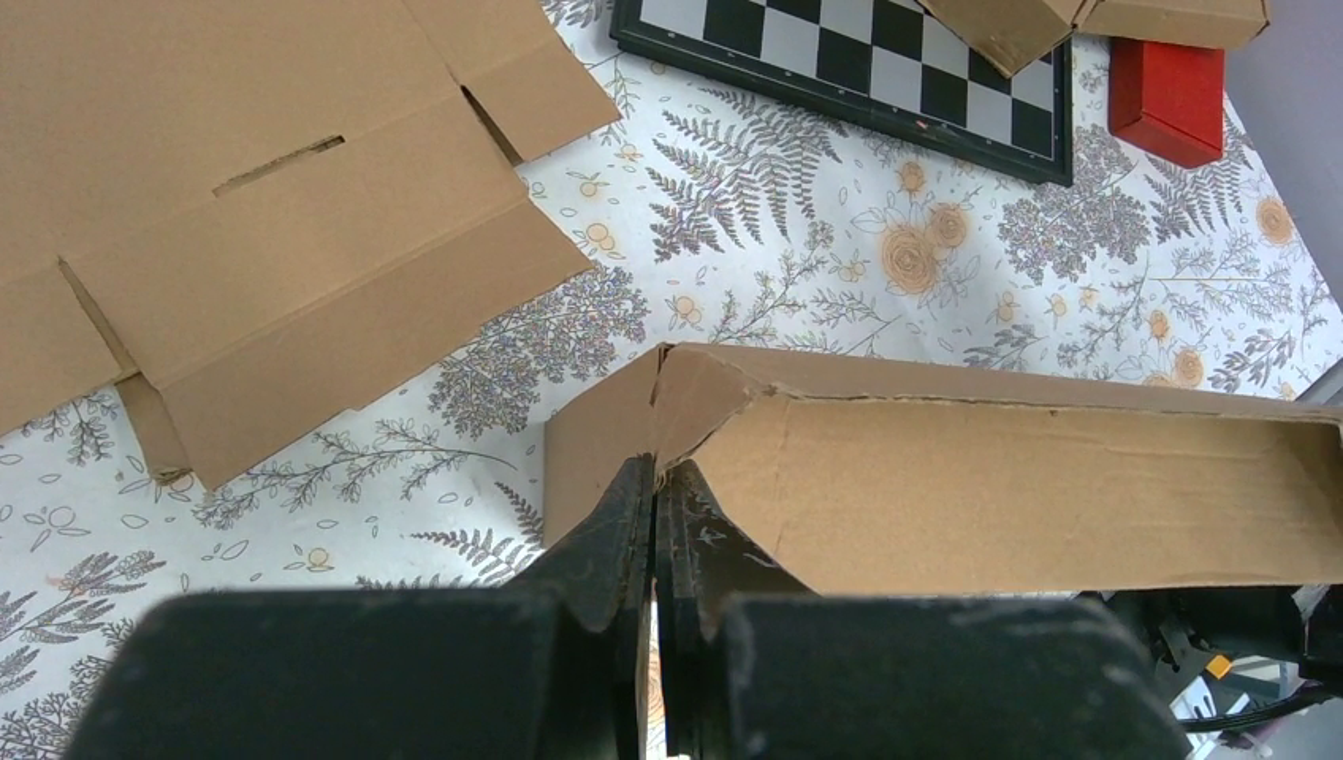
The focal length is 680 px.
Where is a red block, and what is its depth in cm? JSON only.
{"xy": [1167, 78], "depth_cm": 49.0}
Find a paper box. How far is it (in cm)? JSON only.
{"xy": [1014, 30], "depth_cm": 41.4}
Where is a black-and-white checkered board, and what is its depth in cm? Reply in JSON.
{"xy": [860, 59], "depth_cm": 40.6}
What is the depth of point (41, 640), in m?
0.259
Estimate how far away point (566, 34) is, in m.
0.369
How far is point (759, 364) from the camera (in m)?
0.144
